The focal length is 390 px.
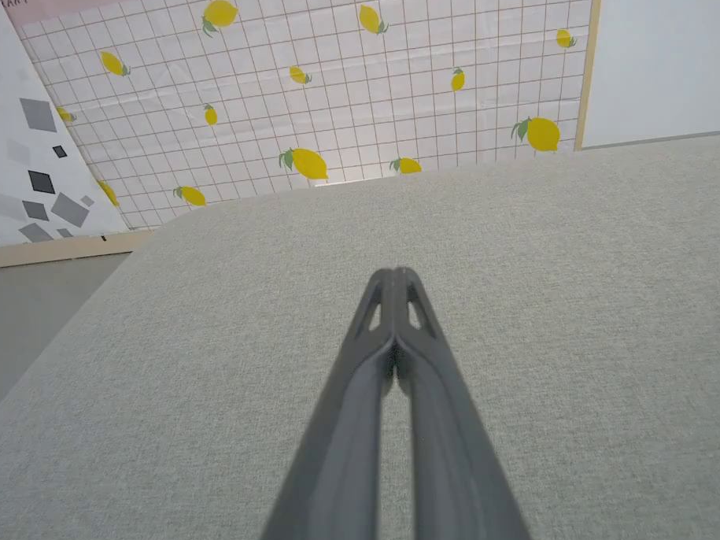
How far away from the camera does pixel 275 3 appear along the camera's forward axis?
770 mm

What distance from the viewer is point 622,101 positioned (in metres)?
0.981

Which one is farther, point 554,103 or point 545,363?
point 554,103

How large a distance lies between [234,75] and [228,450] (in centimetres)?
86.7

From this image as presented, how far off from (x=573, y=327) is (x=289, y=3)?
2.765ft

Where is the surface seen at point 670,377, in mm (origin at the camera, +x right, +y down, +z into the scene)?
(169, 59, 199)

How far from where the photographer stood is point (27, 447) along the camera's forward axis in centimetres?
25.9

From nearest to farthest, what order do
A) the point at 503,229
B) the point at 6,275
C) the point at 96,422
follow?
the point at 96,422 < the point at 503,229 < the point at 6,275

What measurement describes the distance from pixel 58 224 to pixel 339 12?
101.7 centimetres

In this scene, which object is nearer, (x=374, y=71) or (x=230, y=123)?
(x=374, y=71)

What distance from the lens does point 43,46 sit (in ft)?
2.768

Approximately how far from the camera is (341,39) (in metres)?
0.807

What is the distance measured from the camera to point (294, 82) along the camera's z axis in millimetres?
865

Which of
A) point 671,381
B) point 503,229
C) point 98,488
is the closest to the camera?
point 671,381

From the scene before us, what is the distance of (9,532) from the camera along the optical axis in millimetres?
216

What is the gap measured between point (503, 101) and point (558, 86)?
0.127 meters

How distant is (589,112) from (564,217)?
2.981 ft

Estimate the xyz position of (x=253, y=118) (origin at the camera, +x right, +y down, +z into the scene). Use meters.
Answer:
(-0.255, -0.367, 0.921)

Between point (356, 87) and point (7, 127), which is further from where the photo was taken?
point (7, 127)

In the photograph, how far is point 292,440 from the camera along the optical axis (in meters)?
0.221

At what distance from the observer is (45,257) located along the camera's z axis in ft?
4.088

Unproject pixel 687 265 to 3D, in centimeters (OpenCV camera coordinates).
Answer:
(22.9, -0.3, 25.2)

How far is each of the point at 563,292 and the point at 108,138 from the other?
1113mm
